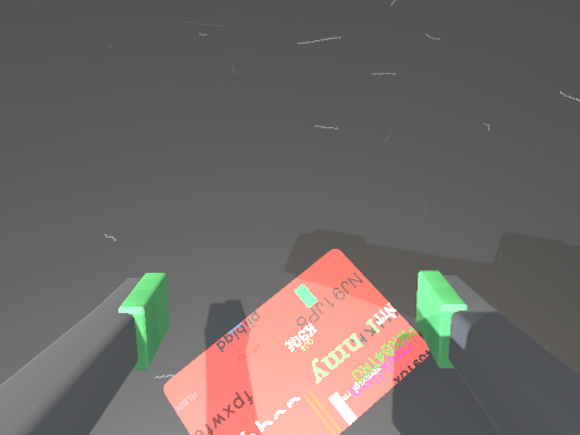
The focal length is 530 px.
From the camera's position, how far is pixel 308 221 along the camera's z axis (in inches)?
8.72

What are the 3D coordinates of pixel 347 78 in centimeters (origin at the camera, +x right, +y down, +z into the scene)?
(2.7, -6.6, 25.1)

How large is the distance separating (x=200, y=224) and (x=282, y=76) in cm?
8.5

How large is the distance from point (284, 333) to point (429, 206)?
0.254 feet

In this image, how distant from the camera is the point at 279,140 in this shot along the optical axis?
24.1cm

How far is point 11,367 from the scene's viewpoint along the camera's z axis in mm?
213

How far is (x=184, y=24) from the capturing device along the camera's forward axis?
283 millimetres

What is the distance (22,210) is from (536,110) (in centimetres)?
23.5

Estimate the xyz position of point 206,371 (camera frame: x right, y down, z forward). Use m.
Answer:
(-0.031, 0.058, 0.200)

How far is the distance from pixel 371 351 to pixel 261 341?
41mm

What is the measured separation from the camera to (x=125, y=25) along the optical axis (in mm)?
289

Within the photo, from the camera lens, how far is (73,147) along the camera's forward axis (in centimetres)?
25.7

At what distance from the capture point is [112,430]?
19.6cm

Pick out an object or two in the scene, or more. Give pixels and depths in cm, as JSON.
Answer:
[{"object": "card", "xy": [293, 377], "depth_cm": 19.4}]

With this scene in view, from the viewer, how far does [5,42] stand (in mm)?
298
